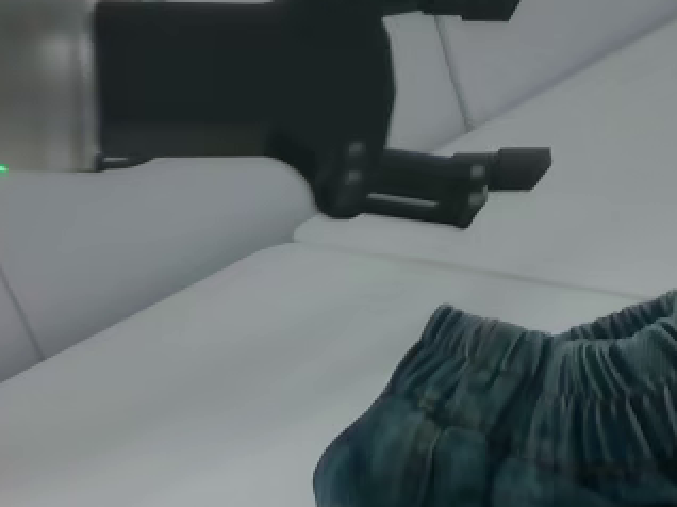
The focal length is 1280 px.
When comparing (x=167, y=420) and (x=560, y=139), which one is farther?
(x=560, y=139)

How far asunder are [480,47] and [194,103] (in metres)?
0.66

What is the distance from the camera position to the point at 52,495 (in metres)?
0.70

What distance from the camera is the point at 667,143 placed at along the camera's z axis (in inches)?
34.58

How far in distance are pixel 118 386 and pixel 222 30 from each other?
42.0 centimetres

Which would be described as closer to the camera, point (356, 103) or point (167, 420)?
point (356, 103)

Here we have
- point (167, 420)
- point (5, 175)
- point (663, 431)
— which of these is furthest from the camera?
point (5, 175)

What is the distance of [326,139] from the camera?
1.531 ft

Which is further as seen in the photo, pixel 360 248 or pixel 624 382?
pixel 360 248

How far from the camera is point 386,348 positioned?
0.73 m

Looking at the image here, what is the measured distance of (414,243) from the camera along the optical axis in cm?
88.5

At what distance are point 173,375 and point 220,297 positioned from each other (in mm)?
127

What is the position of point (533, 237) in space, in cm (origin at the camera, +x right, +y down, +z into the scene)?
(12.3, -1.0, 81.4)

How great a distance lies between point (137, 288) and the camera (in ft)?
3.16

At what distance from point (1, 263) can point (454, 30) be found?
1.346 ft

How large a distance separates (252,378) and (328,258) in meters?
0.18

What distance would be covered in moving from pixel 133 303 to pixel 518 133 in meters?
0.33

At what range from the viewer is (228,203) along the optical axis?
0.99 m

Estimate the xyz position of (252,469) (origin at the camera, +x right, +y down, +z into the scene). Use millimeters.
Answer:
(-44, 109, 644)

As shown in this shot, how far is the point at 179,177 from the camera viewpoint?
3.174 feet

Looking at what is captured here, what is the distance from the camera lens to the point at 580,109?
103.1 cm

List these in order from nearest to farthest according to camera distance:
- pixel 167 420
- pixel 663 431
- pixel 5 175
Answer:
pixel 663 431 → pixel 167 420 → pixel 5 175

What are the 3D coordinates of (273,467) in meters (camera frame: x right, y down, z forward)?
(-0.033, 0.107, 0.639)
